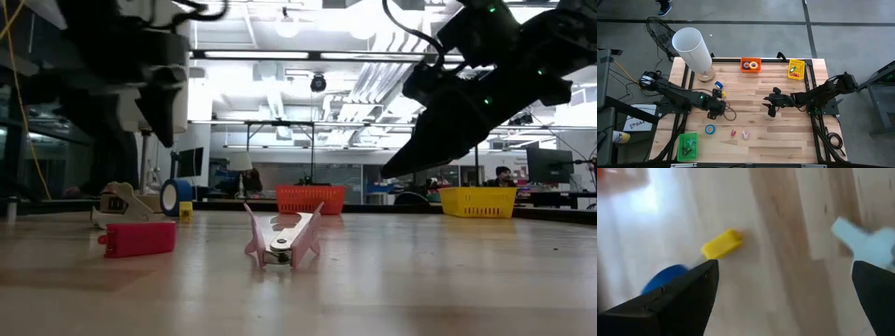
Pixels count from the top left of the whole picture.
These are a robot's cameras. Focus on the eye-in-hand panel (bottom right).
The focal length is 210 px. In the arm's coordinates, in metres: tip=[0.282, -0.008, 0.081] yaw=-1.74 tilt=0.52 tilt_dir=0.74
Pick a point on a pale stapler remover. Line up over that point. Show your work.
Pale stapler remover: pixel (869, 241)
Spot straight below the gripper: (817, 255)
Offset right in the picture ≈ 0.040 m
Offset up in the picture ≈ 0.015 m
Picture right, in the arm's axes = (cos(yaw), sin(yaw)) = (cos(-1.74), sin(-1.74)) = (-0.168, -0.986)
Picture up, in the arm's axes = (-sin(yaw), cos(yaw)) = (0.986, -0.168)
Move = offset right * picture right + offset up * picture up = 0.040 * (-0.168, -0.986) + 0.015 * (0.986, -0.168) = (0.008, -0.042) m
Target = tip + move = (0.282, -0.008) + (0.008, -0.042) = (0.290, -0.050) m
Length of the move = sqrt(0.008^2 + (-0.042)^2) = 0.043 m
Lined up before the move (within 0.02 m)? 0.043 >= 0.02, so no
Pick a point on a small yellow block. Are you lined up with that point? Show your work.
Small yellow block: pixel (721, 244)
Spot straight below the gripper: (817, 255)
Offset right in the picture ≈ -0.087 m
Offset up in the picture ≈ 0.010 m
Picture right, in the arm's axes = (cos(yaw), sin(yaw)) = (cos(-1.74), sin(-1.74)) = (-0.168, -0.986)
Picture up, in the arm's axes = (-sin(yaw), cos(yaw)) = (0.986, -0.168)
Move = offset right * picture right + offset up * picture up = -0.087 * (-0.168, -0.986) + 0.010 * (0.986, -0.168) = (0.024, 0.084) m
Target = tip + move = (0.282, -0.008) + (0.024, 0.084) = (0.306, 0.076) m
Length of the move = sqrt(0.024^2 + 0.084^2) = 0.087 m
Lined up (within 0.02 m)? 0.087 >= 0.02, so no
